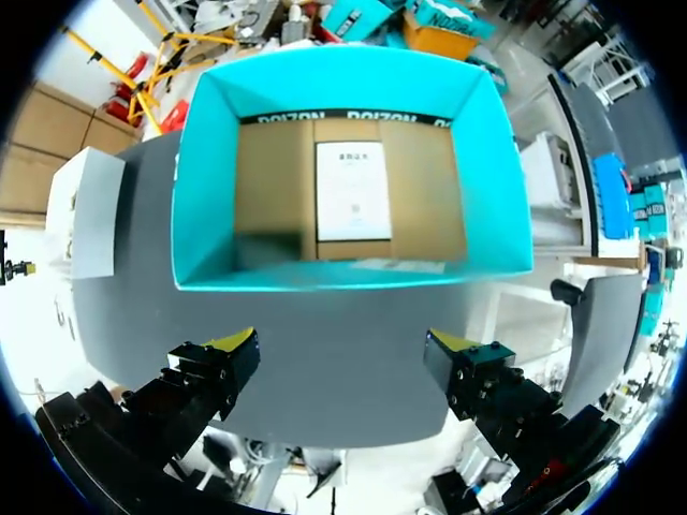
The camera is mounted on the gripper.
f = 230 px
How far back from the lens is the point at (392, 368)? Give it in cm. Number only. 35.2
Is the teal shoebox seen at (205, 192) further away from the camera than the white paper sheet seen at (352, 190)? no
Please tell me the depth of the point at (155, 221) as seen from the camera. Give it in cm. Number only. 34.5
How far are the point at (297, 96) and the teal shoebox seen at (205, 192) from each other? Give it in cm. Number only. 19.5
please estimate depth for the point at (297, 96)
Give it in cm. Number only. 27.8
